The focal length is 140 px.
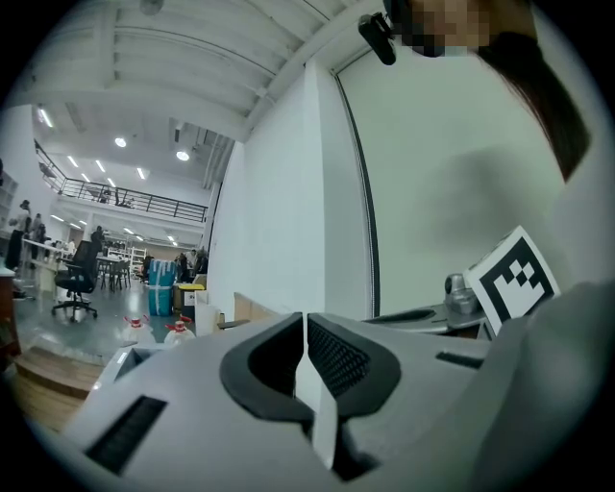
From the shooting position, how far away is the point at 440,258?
316mm

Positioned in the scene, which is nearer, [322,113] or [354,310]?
[354,310]

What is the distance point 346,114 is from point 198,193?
659.5 cm

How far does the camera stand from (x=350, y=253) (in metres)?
0.386

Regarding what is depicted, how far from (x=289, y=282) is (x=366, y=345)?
381 mm

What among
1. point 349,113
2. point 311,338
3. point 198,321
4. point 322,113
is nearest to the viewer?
point 311,338

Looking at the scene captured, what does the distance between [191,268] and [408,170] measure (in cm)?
504.9

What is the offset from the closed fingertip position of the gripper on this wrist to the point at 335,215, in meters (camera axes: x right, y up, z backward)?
(0.069, 0.127, -0.257)

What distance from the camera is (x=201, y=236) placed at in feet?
16.612

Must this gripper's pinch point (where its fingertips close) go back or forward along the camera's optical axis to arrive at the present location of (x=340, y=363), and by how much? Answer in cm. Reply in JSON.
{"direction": "back", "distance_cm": 4.1}

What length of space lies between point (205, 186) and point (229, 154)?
2125 mm

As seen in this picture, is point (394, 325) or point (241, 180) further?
point (241, 180)

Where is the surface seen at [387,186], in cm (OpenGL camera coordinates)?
(29.0, 20.3, -45.5)

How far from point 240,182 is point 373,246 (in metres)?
1.245

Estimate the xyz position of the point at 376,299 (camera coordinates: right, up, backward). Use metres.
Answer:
(0.228, -0.180, -0.427)

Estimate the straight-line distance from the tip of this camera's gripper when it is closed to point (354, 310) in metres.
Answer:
0.311

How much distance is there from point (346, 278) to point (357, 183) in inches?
14.28

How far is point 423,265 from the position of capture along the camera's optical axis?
13.70 inches

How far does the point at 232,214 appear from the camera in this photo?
47.50 inches

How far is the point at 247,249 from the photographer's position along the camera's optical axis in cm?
76.1

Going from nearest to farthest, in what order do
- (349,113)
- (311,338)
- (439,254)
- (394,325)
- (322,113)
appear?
(311,338) < (394,325) < (439,254) < (322,113) < (349,113)

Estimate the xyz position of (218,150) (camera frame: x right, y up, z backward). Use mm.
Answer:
(-2918, 3134, -3906)

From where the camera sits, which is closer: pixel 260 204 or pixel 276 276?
pixel 276 276

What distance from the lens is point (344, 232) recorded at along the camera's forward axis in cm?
38.2

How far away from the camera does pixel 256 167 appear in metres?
0.943

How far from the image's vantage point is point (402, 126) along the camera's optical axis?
0.421 meters

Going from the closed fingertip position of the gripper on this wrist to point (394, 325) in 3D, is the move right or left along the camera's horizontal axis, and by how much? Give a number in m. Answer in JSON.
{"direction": "right", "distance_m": 0.078}
